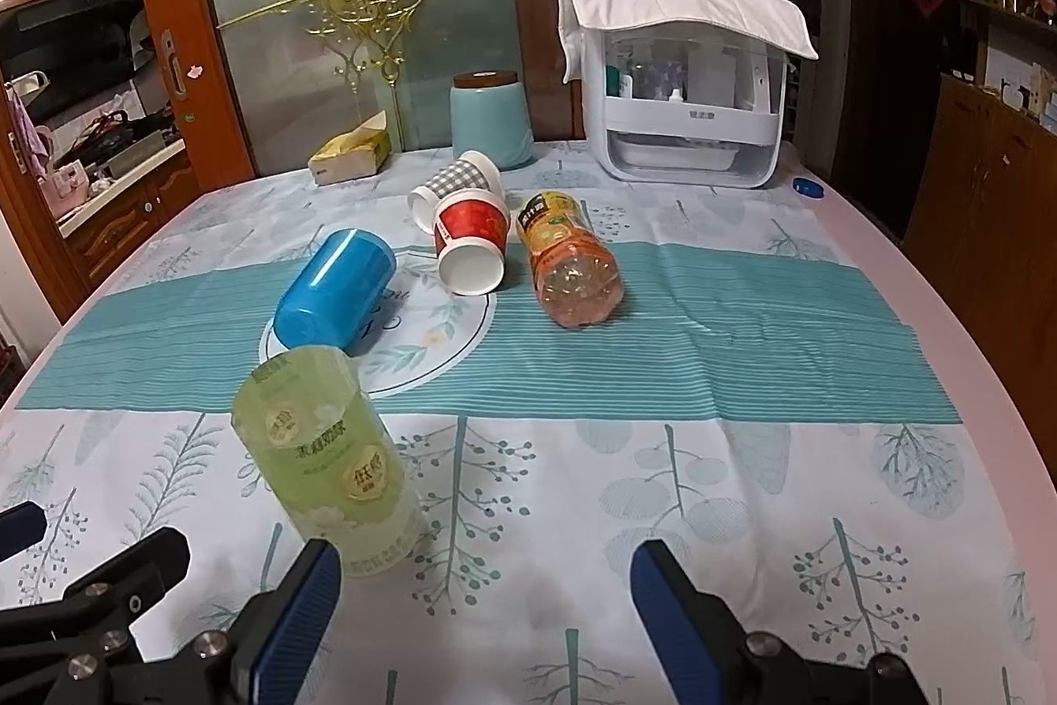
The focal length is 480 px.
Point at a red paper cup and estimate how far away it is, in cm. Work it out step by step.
Location: (471, 239)
Endpoints: (435, 242), (505, 242)
Apparent size = 505 − 435 = 70 px
Real size ≈ 5.6 cm
Distance = focal length × real size ÷ apparent size = 480 × 5.6 ÷ 70 = 38.4 cm
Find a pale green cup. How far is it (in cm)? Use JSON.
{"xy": [329, 463], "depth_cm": 17.5}
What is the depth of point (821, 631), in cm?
18.2
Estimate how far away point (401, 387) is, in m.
0.33
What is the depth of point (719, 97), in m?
0.45
